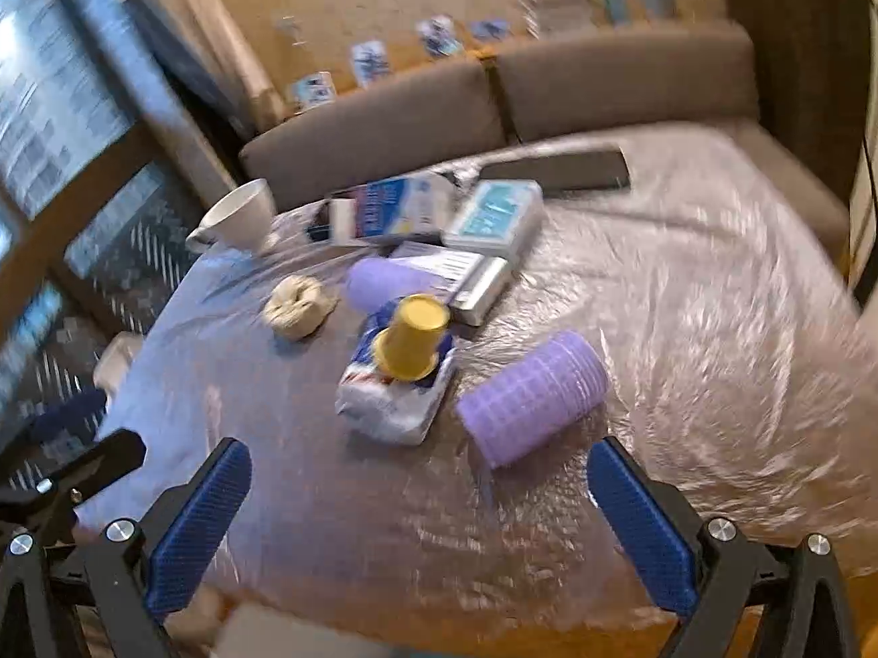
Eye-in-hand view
Q: After turning the image 90 degrees clockwise, is the purple cup at column 531, row 404 below or above the crumpled white-blue wrapper?
A: above
B: below
A: B: below
Q: Which way do you tap the purple cup at column 531, row 404, left or right in this view, to close the gap between it and the crumpled white-blue wrapper?
A: right
B: left
A: B: left
